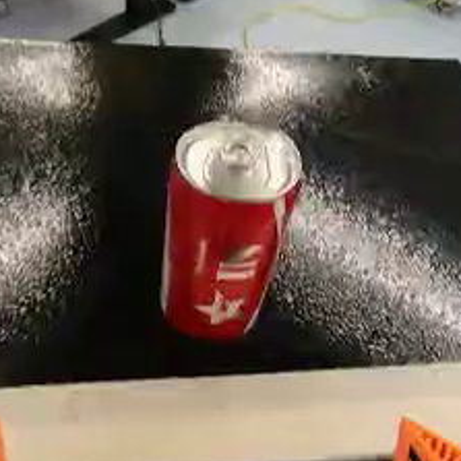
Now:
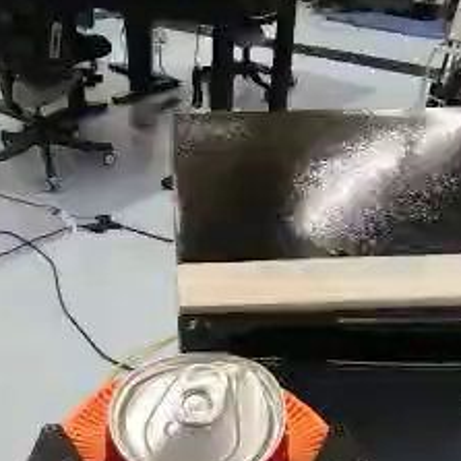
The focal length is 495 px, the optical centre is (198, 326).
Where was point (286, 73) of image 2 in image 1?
out of view
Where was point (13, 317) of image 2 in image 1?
out of view
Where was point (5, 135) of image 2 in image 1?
out of view
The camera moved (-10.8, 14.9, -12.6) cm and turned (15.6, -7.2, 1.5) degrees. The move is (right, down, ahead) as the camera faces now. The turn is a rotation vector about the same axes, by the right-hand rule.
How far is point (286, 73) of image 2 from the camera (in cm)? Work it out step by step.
Same point in image 1: out of view, so can't triangulate
Estimated depth ≈ 256.1 cm
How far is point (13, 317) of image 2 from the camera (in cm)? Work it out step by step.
Same point in image 1: out of view, so can't triangulate
Estimated depth ≈ 154.1 cm
